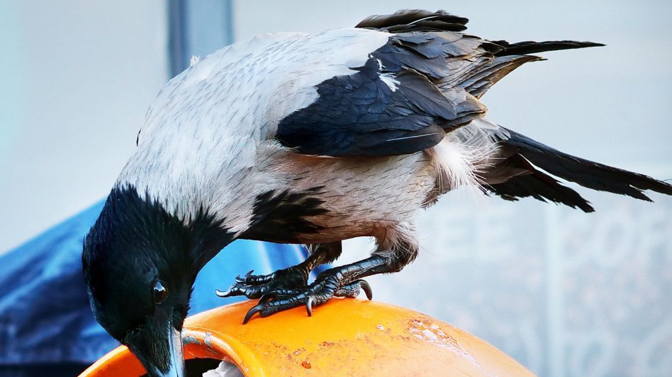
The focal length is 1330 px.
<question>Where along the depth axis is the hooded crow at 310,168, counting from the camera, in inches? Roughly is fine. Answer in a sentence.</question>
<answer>From the viewpoint of this photo, the hooded crow at 310,168 is 32 in away.</answer>
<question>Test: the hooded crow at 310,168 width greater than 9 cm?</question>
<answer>yes</answer>
